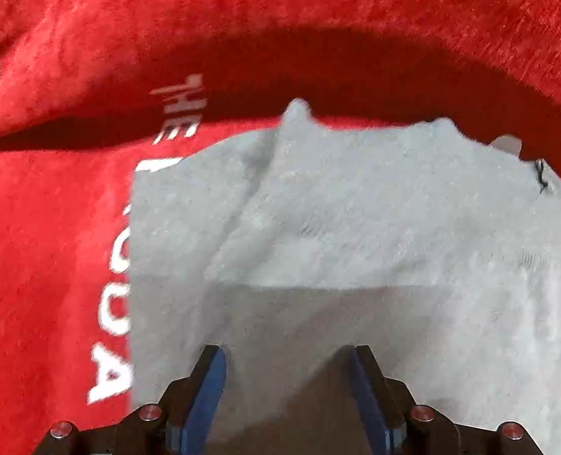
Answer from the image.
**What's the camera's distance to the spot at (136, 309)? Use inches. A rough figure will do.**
5 inches

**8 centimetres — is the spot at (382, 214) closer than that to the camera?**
No

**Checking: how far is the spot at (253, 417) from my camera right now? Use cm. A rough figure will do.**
11 centimetres

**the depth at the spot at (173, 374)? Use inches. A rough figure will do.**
5 inches

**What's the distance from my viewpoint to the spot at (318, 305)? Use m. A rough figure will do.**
0.14 metres

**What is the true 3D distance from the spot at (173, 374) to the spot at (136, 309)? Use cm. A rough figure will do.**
4 centimetres

